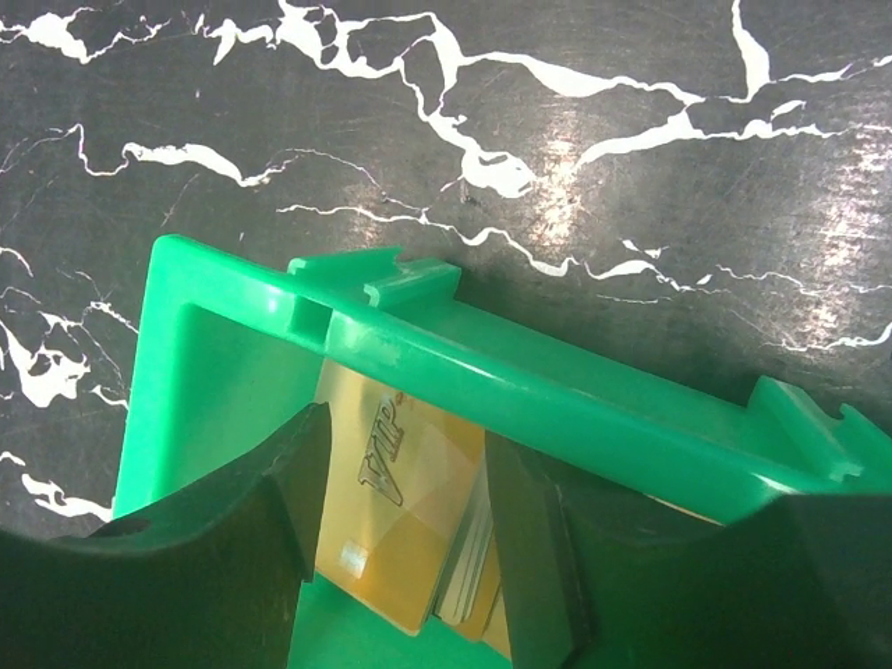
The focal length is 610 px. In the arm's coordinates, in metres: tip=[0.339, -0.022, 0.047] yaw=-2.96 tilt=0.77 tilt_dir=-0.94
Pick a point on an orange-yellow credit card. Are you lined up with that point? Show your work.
Orange-yellow credit card: at (407, 449)
Where the gripper would land if lowered straight down: (404, 397)
Gap right in the picture: about 0.000 m
Gap up in the picture: about -0.015 m
Picture right, in the arm's axes = (cos(yaw), sin(yaw)) = (cos(-2.96), sin(-2.96)) = (-0.984, -0.181)
Picture up, in the arm's axes = (-sin(yaw), cos(yaw)) = (0.181, -0.984)
Move = gap right * picture right + gap up * picture up = 0.000 * (-0.984, -0.181) + (-0.015) * (0.181, -0.984) = (-0.003, 0.015) m
New position = tip + move = (0.339, -0.022) + (-0.003, 0.015) = (0.336, -0.007) m
Distance to move = sqrt((-0.003)^2 + 0.015^2) = 0.015 m
Lined up (within 0.02 m)? 0.015 < 0.02, so yes
